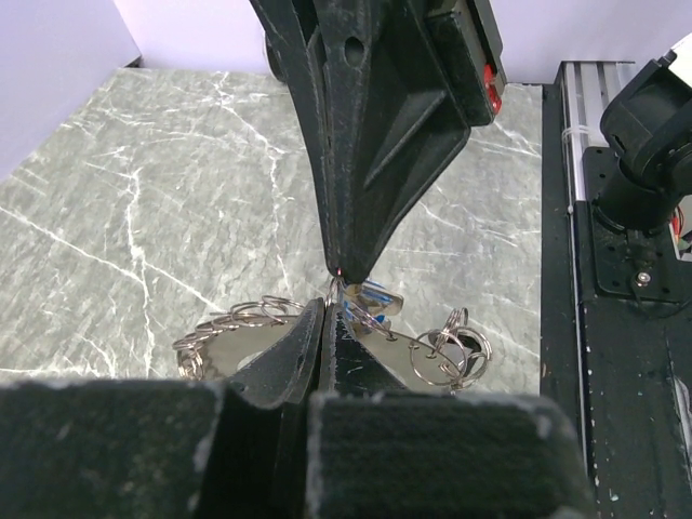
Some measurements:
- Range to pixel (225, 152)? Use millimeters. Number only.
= 568
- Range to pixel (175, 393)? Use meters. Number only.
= 0.034
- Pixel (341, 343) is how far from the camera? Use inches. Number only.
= 4.1
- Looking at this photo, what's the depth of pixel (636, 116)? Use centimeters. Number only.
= 32.9
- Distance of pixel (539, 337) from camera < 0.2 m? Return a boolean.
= false
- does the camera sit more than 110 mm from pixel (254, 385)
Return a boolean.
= false
